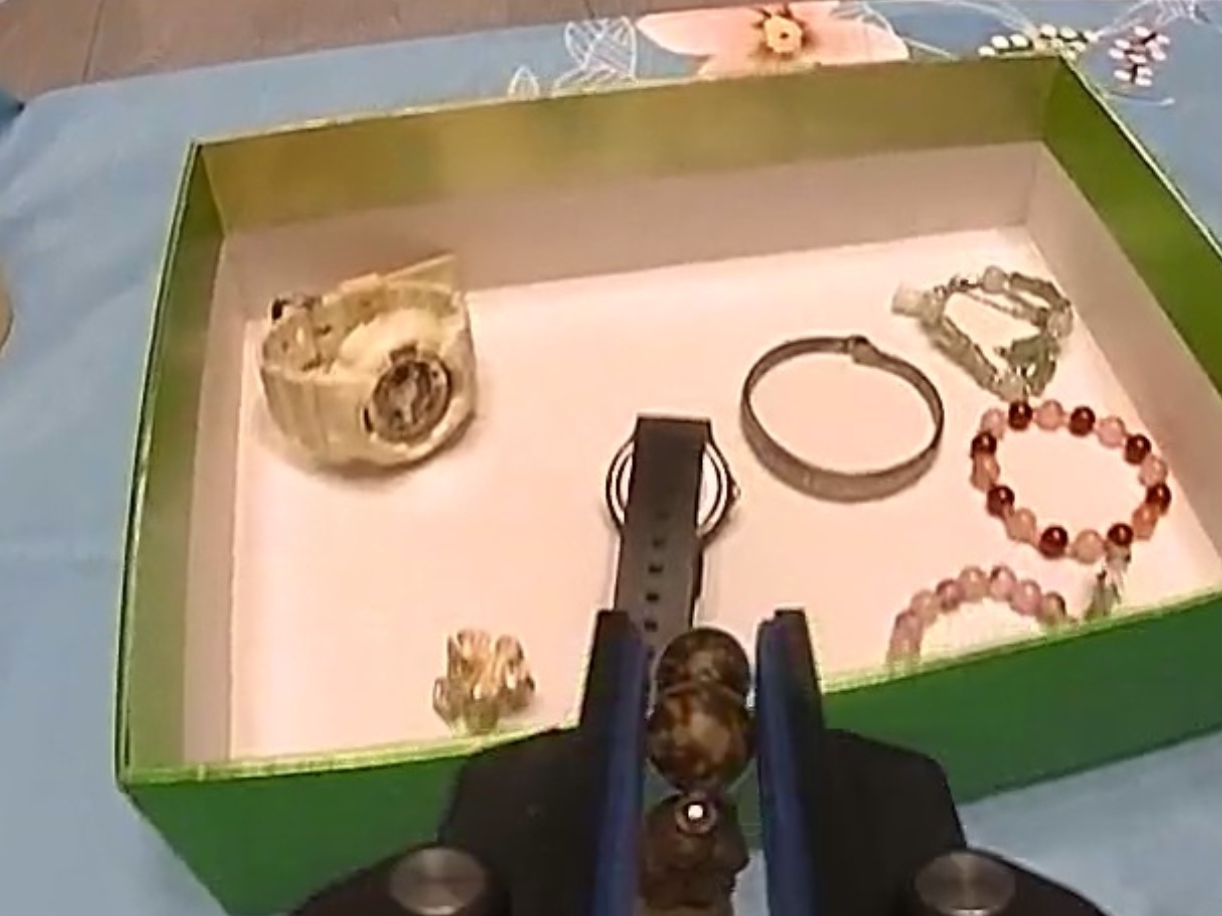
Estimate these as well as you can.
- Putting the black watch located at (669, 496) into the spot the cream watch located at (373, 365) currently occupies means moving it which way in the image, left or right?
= left
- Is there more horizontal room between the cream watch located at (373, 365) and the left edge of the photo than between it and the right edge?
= no
